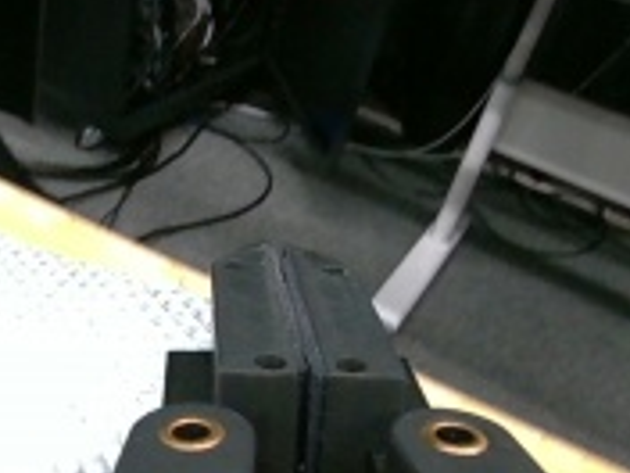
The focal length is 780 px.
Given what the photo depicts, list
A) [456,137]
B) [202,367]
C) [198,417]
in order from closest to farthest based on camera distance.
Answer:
[198,417]
[202,367]
[456,137]

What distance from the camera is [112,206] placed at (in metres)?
1.52

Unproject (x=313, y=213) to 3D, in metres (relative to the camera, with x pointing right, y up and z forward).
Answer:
(-0.009, 0.048, 1.676)

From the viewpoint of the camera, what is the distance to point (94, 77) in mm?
1528

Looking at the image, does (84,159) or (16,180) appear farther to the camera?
(84,159)

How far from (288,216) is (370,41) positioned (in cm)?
39.7

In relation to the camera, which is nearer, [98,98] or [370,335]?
[370,335]

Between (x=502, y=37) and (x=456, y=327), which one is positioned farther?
(x=502, y=37)

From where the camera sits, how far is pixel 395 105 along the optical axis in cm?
197.9

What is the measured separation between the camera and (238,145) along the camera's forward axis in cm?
183.6

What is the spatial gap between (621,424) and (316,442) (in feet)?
4.67

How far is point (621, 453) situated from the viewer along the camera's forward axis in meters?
1.32

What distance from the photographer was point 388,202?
70.12 inches

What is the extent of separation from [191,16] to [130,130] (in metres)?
0.32

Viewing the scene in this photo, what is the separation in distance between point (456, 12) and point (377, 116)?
1.069 feet

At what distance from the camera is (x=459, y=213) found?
1.60m

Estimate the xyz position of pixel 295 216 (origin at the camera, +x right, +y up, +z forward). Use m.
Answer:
(-0.046, 0.040, 1.650)

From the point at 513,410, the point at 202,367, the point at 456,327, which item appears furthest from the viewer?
the point at 456,327

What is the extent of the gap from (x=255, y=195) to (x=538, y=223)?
65.6 cm

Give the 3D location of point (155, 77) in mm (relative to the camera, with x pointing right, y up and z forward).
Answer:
(-348, 344, 1679)

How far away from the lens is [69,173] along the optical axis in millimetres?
1561

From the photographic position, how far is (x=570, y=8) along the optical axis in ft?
5.40

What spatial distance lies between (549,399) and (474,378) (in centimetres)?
13.2
